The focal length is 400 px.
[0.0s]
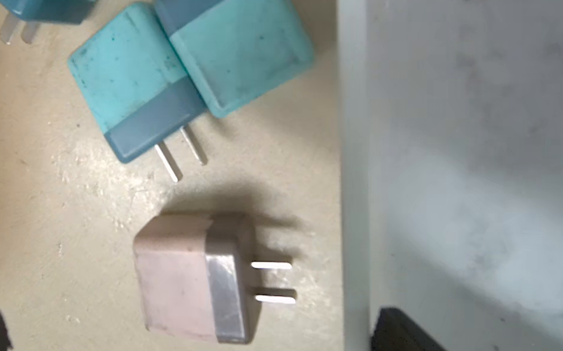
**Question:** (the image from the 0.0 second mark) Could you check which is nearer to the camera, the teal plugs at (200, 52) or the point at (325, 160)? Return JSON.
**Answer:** {"answer": "teal plugs at (200, 52)"}

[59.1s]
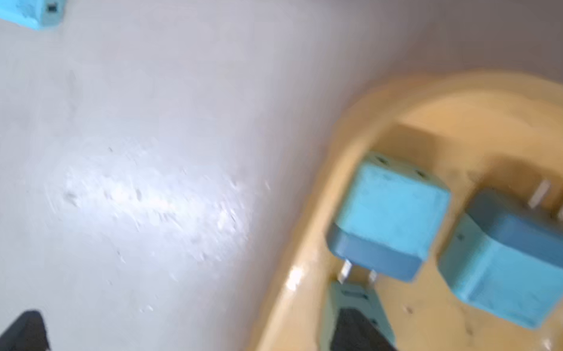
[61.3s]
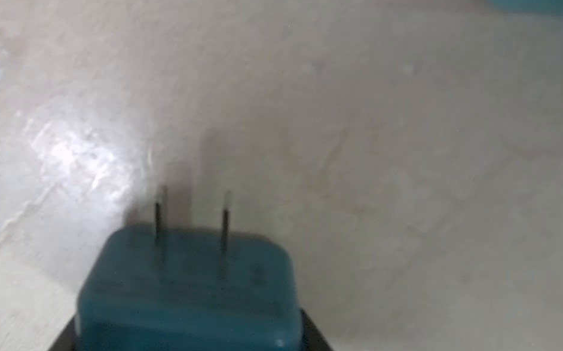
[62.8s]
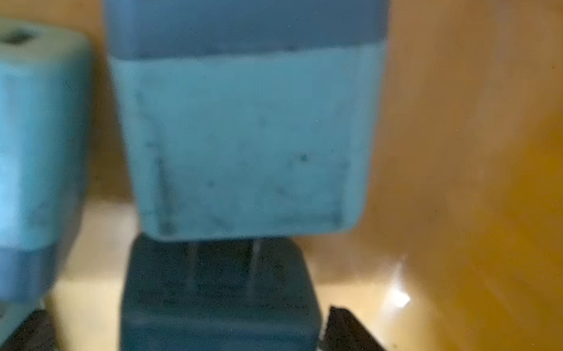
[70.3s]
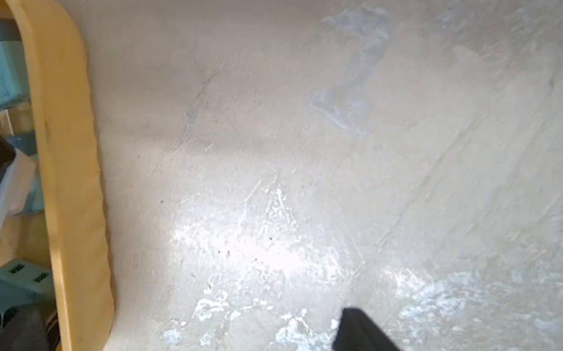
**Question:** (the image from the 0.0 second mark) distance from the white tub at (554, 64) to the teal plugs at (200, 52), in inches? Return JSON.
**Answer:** {"answer_in": 4.5}

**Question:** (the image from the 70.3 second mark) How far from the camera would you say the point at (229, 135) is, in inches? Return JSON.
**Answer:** {"answer_in": 8.8}

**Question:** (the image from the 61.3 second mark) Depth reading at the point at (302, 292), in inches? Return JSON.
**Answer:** {"answer_in": 4.1}

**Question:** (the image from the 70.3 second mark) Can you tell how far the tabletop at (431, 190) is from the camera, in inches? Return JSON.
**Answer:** {"answer_in": 8.8}

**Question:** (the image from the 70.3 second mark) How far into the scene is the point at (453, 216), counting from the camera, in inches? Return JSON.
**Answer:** {"answer_in": 8.8}

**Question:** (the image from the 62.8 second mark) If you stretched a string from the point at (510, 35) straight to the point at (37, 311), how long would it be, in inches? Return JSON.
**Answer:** {"answer_in": 4.6}

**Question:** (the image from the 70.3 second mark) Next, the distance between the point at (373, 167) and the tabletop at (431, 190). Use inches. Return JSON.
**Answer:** {"answer_in": 1.1}

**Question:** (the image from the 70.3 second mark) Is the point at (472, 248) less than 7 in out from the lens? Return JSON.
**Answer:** {"answer": false}

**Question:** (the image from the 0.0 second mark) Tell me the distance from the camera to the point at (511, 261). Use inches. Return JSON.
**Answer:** {"answer_in": 6.6}

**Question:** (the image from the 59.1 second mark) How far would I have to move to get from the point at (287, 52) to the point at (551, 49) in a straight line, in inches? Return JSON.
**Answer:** {"answer_in": 4.6}

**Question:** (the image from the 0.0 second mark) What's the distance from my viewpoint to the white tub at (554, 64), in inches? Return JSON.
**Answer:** {"answer_in": 5.9}

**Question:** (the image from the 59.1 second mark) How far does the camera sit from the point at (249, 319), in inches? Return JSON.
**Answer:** {"answer_in": 9.9}

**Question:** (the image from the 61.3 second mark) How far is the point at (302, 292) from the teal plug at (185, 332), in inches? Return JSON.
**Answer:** {"answer_in": 1.5}

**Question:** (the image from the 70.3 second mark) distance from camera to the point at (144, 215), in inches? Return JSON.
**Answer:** {"answer_in": 9.5}

